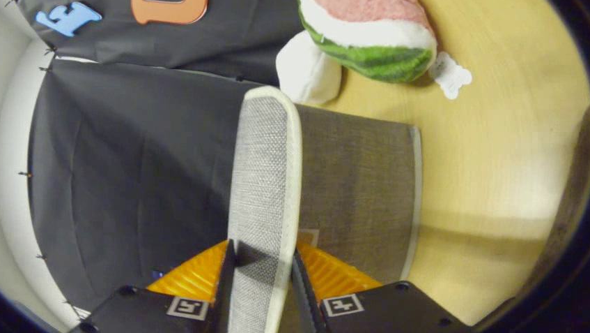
Question: Which sits further from the lens, pixel x=336, y=292 or the watermelon-slice plush at pixel x=363, y=11?
Answer: watermelon-slice plush at pixel x=363, y=11

Question: The storage box at pixel x=360, y=186 and pixel x=272, y=220: which of them is farther from the lens?
Answer: storage box at pixel x=360, y=186

Question: Camera distance of pixel x=432, y=40, in cm?
Answer: 15.1

Question: Which is farther from the spot the photo was taken from, pixel x=409, y=135 or pixel x=314, y=91?
Answer: pixel x=314, y=91

